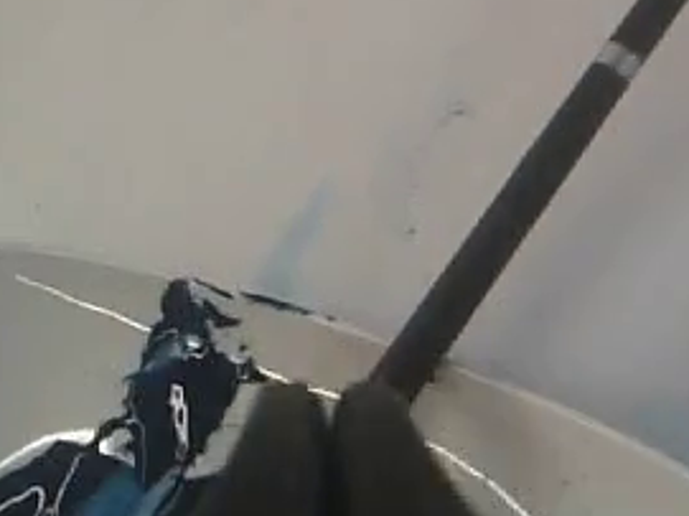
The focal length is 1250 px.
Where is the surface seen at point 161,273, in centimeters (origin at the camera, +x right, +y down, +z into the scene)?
(-4.9, 0.4, 33.5)

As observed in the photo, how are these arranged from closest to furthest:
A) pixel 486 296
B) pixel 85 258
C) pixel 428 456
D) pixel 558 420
pixel 428 456
pixel 558 420
pixel 486 296
pixel 85 258

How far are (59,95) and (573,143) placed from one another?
0.148 metres

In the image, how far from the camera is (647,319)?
0.301 metres

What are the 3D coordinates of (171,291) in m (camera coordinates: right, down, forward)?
(-0.045, 0.009, 0.326)

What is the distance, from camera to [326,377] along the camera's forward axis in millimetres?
311

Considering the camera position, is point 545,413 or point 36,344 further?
point 36,344

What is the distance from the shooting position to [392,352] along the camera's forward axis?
1.004 ft

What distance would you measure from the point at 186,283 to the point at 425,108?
0.256 ft

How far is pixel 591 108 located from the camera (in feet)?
1.030

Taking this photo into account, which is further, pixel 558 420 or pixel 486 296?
pixel 486 296

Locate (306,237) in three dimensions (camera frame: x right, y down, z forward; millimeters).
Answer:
(-10, -5, 328)

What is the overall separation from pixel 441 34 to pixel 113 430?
0.134m

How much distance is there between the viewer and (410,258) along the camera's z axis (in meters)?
0.319

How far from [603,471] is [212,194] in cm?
12.6

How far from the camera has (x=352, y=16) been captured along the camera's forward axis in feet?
1.123

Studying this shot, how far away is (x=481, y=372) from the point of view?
0.303 metres

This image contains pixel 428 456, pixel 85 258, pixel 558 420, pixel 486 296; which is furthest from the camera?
pixel 85 258

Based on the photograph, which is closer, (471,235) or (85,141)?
(471,235)

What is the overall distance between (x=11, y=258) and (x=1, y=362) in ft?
0.094

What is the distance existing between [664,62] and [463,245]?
0.228 feet

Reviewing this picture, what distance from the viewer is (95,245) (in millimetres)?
343

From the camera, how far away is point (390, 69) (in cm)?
33.5
